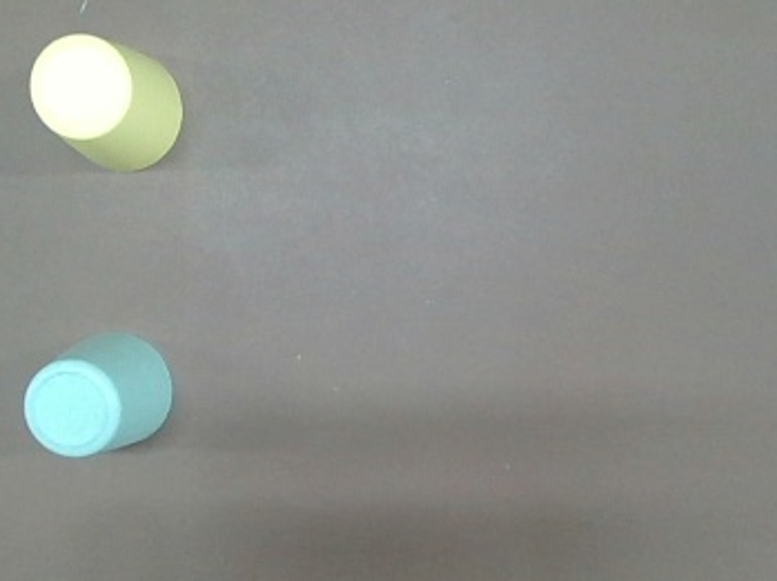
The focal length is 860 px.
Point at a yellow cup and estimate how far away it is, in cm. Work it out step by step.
Location: (103, 94)
Edge pixels: (79, 152), (130, 50)
Apparent size = √((130 − 79)² + (152 − 50)²) = 114 px
Actual size ≈ 6.4 cm
Distance from the camera = focal length × actual size / apparent size = 860 × 6.4 / 114 = 48.3 cm
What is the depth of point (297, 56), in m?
0.55
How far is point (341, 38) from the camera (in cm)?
54.3
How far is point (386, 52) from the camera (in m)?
0.54
